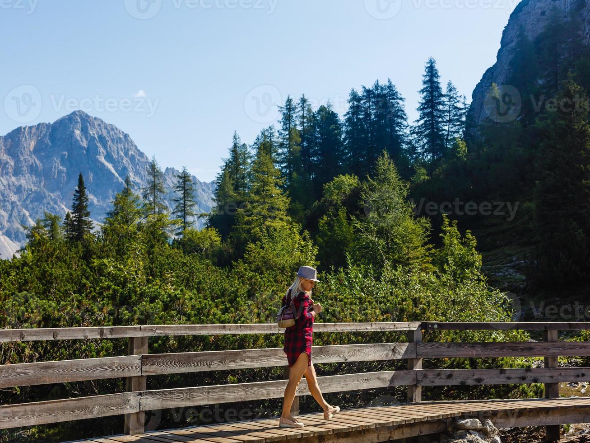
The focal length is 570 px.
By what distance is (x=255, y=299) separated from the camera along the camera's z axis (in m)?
11.6

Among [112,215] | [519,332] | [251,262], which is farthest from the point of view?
[112,215]

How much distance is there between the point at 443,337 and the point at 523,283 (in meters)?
23.9

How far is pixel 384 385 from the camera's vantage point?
7.43 metres

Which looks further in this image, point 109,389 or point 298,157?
point 298,157

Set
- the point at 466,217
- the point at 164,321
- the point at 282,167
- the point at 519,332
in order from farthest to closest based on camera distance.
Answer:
the point at 282,167 > the point at 466,217 > the point at 519,332 > the point at 164,321

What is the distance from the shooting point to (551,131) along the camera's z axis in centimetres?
3500

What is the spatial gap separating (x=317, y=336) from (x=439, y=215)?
36392mm

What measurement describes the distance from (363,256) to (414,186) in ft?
79.3

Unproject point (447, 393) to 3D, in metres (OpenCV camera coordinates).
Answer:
(2.46, 2.77, 9.26)

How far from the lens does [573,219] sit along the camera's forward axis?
104ft

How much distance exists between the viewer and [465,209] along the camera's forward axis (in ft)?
147

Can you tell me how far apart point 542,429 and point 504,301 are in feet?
69.0

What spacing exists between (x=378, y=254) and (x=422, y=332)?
1786 cm

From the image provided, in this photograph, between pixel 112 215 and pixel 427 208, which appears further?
pixel 112 215

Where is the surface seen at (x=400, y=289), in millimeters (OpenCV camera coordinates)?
(2532, 1646, 13841)

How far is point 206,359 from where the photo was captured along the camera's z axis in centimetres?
616

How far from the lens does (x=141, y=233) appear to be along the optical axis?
23082 mm

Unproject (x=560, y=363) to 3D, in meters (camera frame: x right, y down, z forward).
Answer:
(7.37, 3.92, 15.95)

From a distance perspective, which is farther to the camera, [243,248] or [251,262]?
[243,248]

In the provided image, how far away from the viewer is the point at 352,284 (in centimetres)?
1475

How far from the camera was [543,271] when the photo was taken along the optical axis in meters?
30.2

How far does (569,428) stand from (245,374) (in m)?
5.44
